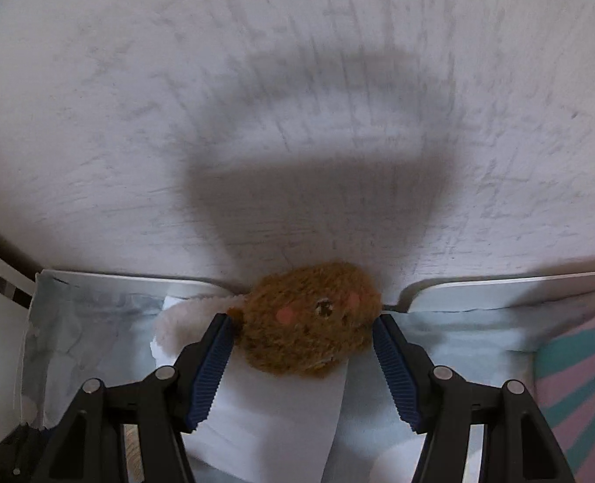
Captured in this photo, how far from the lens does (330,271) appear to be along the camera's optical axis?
0.414 feet

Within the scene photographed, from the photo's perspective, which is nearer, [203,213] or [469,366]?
[203,213]

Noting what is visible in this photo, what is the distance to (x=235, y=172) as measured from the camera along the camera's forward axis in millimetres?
84

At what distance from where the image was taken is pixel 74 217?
124mm

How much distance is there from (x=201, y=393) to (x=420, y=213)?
0.100 m

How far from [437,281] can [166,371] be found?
134 millimetres

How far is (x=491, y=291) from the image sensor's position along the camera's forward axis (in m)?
0.125

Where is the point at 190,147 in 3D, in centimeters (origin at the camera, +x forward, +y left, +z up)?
(7.6, 3.4, 3.0)

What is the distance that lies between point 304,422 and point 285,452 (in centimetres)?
2.6

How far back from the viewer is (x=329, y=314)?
124 millimetres

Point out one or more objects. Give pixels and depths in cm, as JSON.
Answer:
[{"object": "wall", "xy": [302, 84], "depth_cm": 5.5}, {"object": "white folded paper", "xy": [267, 443], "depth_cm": 14.0}]

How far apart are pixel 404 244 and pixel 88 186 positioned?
14.6 cm

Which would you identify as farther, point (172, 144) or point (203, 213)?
point (203, 213)

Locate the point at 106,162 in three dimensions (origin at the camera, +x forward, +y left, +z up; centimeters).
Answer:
(8.3, 7.6, 3.2)

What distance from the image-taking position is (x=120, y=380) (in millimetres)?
181

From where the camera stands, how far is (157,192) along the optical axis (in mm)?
98

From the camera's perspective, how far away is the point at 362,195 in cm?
8.5

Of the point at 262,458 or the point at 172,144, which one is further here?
the point at 262,458
